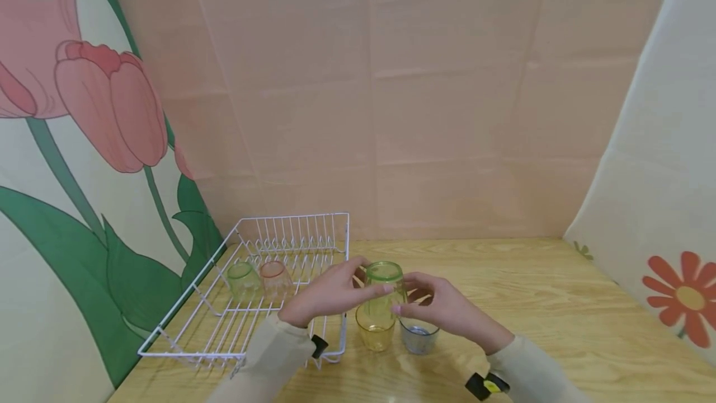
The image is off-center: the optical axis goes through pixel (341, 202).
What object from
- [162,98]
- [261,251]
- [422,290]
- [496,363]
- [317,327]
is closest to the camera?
[496,363]

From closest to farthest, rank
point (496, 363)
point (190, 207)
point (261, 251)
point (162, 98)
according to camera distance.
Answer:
point (496, 363), point (162, 98), point (190, 207), point (261, 251)

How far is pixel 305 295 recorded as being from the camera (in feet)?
1.131

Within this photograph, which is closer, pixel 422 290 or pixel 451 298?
pixel 451 298

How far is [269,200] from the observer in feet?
2.514

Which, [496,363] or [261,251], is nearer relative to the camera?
[496,363]

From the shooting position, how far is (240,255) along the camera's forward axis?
2.705ft

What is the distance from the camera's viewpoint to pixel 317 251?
2.577 ft

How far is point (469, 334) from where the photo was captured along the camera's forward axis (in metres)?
0.343

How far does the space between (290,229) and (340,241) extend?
0.515 feet

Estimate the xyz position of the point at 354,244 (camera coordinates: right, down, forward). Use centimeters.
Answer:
(4.0, 14.2, 81.7)

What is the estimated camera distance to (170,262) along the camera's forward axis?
2.055ft

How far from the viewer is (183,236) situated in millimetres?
678

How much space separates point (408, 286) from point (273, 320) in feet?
0.754

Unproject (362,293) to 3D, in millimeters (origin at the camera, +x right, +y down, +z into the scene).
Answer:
(29, 136, 357)

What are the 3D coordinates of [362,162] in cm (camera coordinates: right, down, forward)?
(5.4, -11.2, 67.6)

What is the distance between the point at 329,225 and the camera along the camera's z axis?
2.610 ft

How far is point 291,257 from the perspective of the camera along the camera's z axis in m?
0.772

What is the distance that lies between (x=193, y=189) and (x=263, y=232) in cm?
23.5

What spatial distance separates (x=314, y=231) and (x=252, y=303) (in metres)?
0.273

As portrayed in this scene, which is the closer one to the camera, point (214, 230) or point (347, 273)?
point (347, 273)

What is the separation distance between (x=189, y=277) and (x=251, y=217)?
0.235 m

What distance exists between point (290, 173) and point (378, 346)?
481 millimetres
